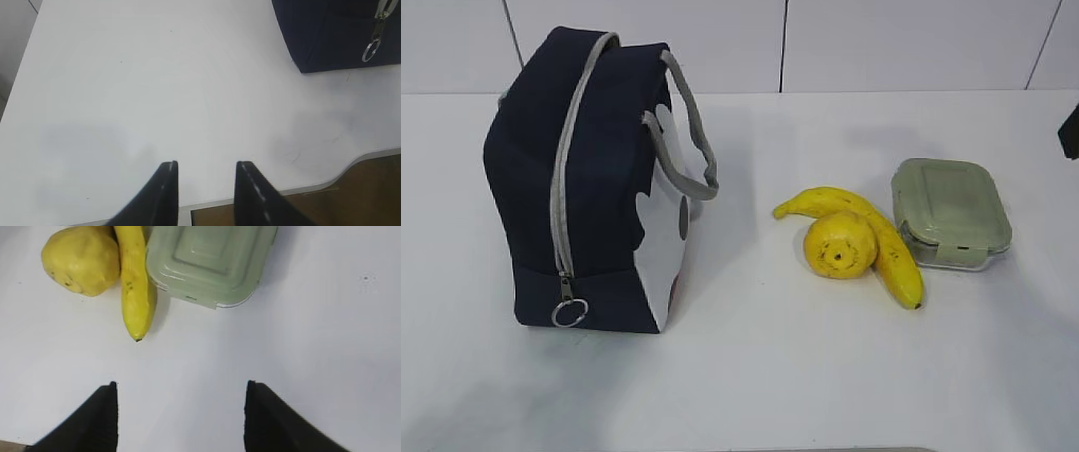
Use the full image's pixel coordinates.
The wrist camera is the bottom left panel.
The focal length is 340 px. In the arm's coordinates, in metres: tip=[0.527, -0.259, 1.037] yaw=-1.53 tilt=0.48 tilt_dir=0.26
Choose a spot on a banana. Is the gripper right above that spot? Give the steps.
Banana: pixel (127, 252)
Going straight down, the gripper lands at: (200, 368)
Error right in the picture ≈ -0.067 m
Error up in the picture ≈ 0.113 m
Picture right, in the arm's axes = (cos(yaw), sin(yaw)) = (cos(-1.53), sin(-1.53)) = (0.041, -0.999)
Picture up, in the arm's axes = (-sin(yaw), cos(yaw)) = (0.999, 0.041)
Move = error right × picture right + error up × picture up = -0.067 × (0.041, -0.999) + 0.113 × (0.999, 0.041) = (0.110, 0.072) m
New position = tip + move = (0.527, -0.259) + (0.110, 0.072) = (0.637, -0.187) m
Distance to move = √(0.110² + 0.072²) = 0.131 m
Lined up (within 0.02 m)? 0.131 ≥ 0.02, so no
